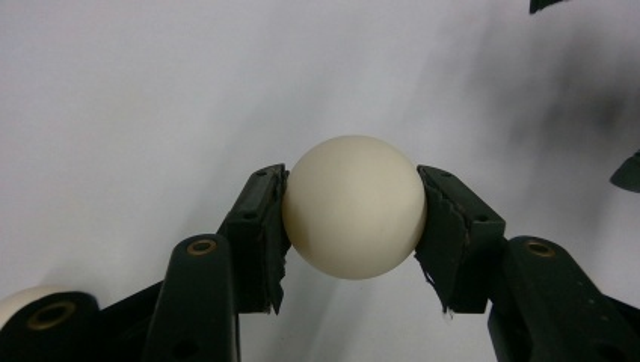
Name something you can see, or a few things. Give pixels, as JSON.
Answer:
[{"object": "cream ball", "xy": [352, 205]}]

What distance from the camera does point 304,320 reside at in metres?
0.157

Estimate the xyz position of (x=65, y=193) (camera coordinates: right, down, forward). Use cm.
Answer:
(-14.2, 0.7, 18.1)

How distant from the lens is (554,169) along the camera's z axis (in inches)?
7.06

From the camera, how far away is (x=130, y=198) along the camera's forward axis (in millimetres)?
179

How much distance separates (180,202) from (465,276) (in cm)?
15.2

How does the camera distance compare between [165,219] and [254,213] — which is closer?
[254,213]

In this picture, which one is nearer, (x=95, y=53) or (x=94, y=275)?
(x=94, y=275)

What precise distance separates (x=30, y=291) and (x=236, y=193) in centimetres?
10.8

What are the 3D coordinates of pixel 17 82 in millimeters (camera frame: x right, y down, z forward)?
(-192, -63, 207)

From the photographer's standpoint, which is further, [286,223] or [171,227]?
[171,227]

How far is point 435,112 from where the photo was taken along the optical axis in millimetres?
193

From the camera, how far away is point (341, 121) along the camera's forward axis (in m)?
0.193

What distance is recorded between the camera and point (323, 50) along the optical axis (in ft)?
0.690

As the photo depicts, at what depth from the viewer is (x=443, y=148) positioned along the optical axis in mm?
185

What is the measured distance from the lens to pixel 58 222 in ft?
0.576

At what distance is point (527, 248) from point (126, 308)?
82 millimetres

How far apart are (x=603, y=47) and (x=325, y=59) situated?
0.575 ft
